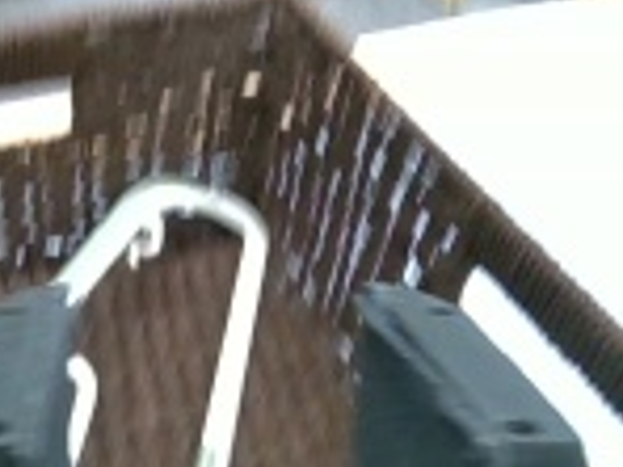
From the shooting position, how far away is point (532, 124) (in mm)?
548

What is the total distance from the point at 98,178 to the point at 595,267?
0.236 m

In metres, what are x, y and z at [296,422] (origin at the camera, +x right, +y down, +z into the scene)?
(-0.006, 0.072, 0.351)

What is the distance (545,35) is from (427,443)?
0.619 meters

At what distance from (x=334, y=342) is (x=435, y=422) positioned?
0.298 m

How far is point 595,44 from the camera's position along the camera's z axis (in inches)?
26.21

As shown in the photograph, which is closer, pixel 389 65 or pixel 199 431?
pixel 199 431

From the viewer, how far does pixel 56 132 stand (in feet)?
1.188

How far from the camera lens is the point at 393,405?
9.4 centimetres

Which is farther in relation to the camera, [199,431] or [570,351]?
[199,431]

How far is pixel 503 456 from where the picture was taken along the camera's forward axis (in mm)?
75

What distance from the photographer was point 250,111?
40.4 cm

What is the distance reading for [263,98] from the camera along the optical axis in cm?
39.7

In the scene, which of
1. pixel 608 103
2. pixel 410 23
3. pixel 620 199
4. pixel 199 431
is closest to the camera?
pixel 199 431

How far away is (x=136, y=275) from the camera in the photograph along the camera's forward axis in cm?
39.7

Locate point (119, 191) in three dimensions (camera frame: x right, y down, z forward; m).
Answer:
(-0.084, -0.019, 0.395)

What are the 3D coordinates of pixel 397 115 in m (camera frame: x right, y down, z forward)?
(0.026, -0.038, 0.317)

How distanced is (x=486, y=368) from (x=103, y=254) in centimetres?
30.2

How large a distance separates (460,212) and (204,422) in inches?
4.88

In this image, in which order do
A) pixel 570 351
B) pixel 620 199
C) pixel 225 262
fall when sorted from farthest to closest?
pixel 620 199
pixel 225 262
pixel 570 351

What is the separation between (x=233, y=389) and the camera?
1.162ft

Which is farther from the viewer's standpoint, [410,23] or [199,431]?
[410,23]

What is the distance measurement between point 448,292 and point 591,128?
27.7 centimetres
